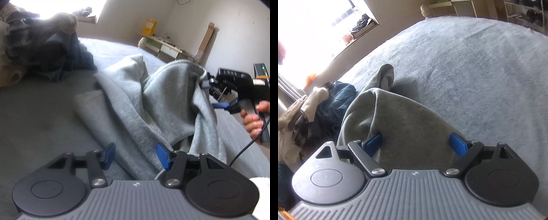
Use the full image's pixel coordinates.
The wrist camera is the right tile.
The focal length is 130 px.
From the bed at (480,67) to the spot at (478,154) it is 27.5 centimetres.
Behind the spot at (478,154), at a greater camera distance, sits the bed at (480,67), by 20.4 centimetres.
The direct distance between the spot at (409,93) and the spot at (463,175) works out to 29.5 centimetres.
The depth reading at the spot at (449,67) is 33.0 centimetres.
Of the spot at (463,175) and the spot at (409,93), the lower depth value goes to the spot at (463,175).
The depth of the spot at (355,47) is 142.9 centimetres.
